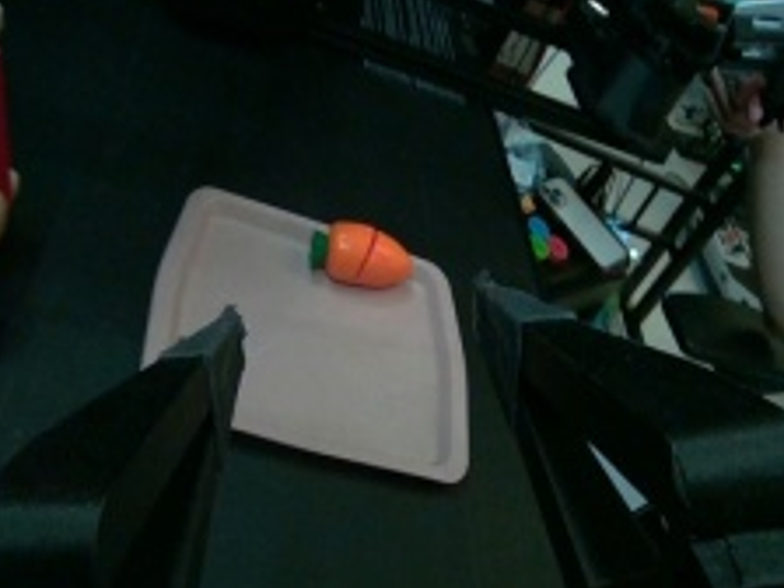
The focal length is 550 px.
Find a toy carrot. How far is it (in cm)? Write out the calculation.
Location: (358, 250)
Edges: (309, 248), (407, 258)
Size in pixels = sqrt((407 - 309)^2 + (258 - 248)^2) = 99 px
Physical size: about 7.9 cm
Depth = focal length * physical size / size in pixels = 550 * 7.9 / 99 = 43.9 cm
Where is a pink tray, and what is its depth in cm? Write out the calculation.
Location: (288, 383)
Edges: (156, 287), (466, 386)
Size in pixels = sqrt((466 - 156)^2 + (386 - 287)^2) = 325 px
Physical size: about 23.7 cm
Depth = focal length * physical size / size in pixels = 550 * 23.7 / 325 = 40.1 cm
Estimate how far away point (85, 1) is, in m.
0.544
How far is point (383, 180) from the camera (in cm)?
54.8
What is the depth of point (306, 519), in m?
0.338
